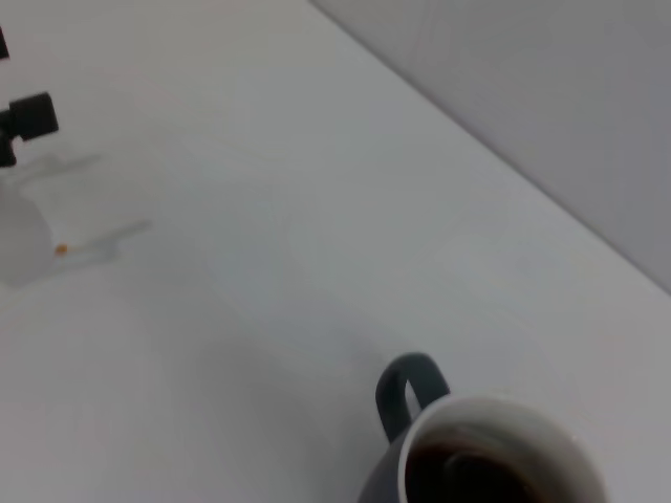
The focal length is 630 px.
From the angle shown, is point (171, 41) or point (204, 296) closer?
point (204, 296)

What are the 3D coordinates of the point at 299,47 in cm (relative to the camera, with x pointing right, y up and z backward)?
(-3.8, 17.8, -55.3)

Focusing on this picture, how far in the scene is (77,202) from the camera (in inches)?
15.55

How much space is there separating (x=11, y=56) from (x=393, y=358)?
0.369 metres

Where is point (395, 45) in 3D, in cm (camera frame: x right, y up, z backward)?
(4.4, 17.3, -53.2)

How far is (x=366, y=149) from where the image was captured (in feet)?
1.553

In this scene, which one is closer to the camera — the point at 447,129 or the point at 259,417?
the point at 259,417

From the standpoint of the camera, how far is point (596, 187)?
0.428 metres

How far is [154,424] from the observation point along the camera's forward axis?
1.012 feet

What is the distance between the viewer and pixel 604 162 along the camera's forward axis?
413mm

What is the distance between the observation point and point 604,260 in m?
0.433

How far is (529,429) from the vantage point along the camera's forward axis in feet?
0.823

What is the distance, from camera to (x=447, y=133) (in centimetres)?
50.3

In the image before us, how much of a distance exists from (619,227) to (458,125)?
0.151 meters

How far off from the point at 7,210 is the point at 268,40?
270 mm

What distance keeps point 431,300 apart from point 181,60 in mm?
288

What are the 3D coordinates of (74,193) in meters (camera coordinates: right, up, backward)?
(-0.167, 0.037, -0.399)

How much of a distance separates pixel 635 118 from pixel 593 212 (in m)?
0.078

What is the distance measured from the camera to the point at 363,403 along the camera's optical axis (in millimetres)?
333

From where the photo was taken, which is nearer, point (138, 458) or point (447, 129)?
point (138, 458)

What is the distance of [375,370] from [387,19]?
0.313 meters
